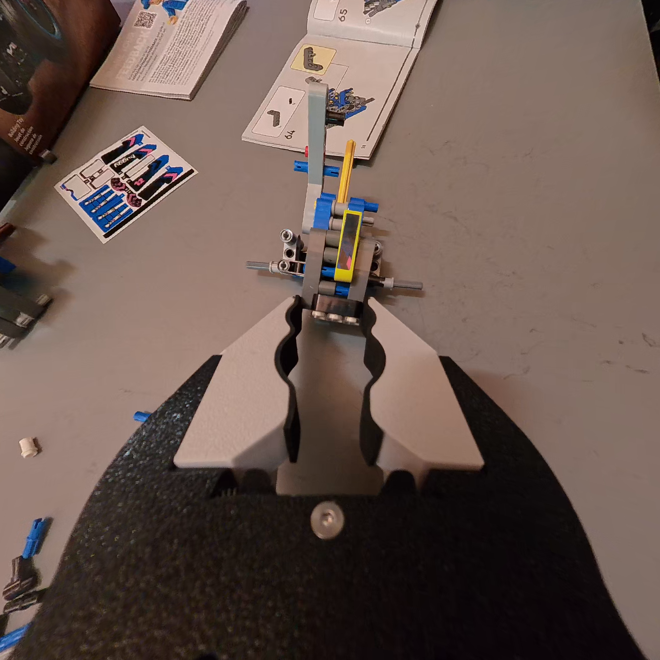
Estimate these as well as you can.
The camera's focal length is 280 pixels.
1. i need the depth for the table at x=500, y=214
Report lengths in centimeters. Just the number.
17.8
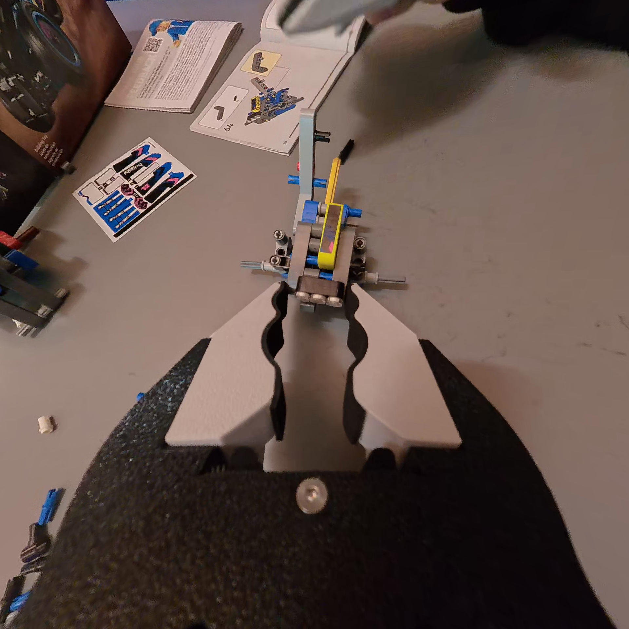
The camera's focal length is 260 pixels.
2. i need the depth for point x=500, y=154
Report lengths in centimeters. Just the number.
19.1
